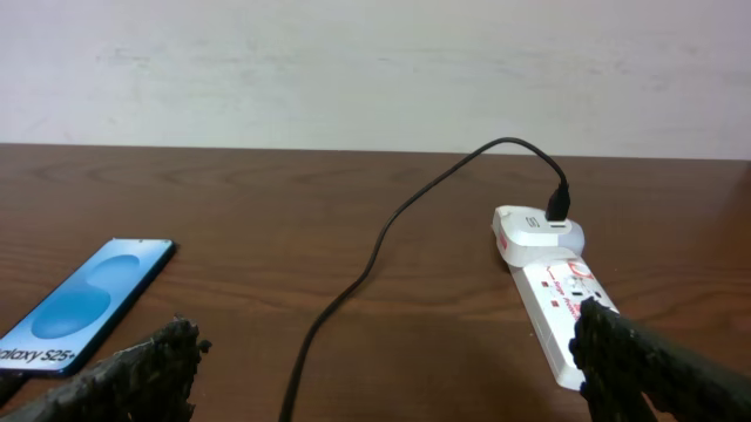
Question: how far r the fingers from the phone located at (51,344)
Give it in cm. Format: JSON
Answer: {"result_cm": 31.1}

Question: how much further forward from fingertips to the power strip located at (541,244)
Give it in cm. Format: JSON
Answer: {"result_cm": 21.0}

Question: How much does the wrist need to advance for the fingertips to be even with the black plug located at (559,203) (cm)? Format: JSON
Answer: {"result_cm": 23.1}

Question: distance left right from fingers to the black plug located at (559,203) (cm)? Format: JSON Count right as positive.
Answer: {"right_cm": 16.1}

